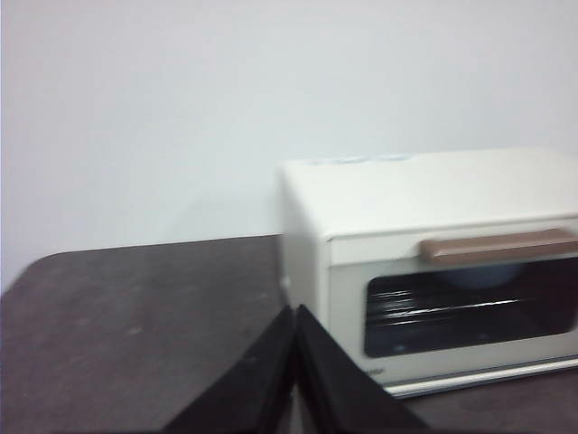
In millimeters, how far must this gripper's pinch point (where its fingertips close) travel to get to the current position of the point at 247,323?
436

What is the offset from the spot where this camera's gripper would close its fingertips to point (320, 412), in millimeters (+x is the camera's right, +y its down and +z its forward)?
(3, 6, -48)

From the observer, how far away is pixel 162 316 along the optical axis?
0.553m

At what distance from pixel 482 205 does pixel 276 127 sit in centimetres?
41.3

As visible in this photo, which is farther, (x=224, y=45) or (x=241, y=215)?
(x=241, y=215)

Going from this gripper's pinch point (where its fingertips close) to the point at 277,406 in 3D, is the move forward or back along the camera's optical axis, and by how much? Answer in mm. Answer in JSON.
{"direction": "back", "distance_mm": 34}

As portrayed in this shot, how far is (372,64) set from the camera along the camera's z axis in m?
0.674

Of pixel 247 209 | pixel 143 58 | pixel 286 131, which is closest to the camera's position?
pixel 143 58

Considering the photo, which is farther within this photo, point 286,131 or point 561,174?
point 286,131

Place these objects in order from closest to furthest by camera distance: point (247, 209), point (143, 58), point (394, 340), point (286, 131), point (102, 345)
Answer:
point (394, 340) → point (102, 345) → point (143, 58) → point (286, 131) → point (247, 209)

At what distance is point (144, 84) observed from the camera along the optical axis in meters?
0.642

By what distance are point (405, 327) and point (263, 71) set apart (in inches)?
18.24

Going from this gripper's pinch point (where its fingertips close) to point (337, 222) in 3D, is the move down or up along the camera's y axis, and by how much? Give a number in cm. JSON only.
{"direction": "up", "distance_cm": 2.5}

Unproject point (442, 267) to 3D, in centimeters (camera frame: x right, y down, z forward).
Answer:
(12.4, 4.2, 34.8)

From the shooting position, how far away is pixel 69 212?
70.1 centimetres

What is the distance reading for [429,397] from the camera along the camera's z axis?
1.396 feet

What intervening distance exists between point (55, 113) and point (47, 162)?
0.082 meters

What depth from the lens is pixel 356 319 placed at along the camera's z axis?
1.167 ft

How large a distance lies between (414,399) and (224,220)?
1.486 feet

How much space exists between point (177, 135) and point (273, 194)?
0.193m

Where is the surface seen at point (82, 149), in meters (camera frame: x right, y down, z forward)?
(-0.344, -0.110, 0.666)

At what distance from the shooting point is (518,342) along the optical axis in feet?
1.326

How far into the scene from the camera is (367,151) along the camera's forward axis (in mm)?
734

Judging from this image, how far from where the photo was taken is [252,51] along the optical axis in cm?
64.3

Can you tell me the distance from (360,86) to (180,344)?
485 mm

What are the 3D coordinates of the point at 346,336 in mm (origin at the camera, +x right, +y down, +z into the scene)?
(44, 105, 361)

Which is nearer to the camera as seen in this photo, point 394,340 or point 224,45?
point 394,340
